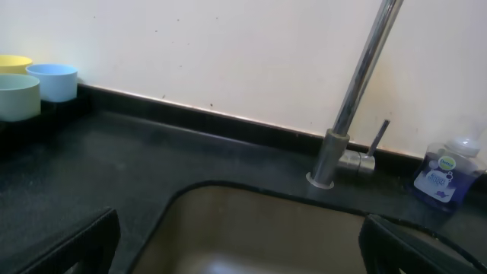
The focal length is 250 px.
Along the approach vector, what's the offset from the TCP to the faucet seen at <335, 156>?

About 0.269 metres.

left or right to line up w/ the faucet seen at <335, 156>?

Right.

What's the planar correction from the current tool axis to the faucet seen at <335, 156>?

0.145 metres to the right; 0.140 metres down.

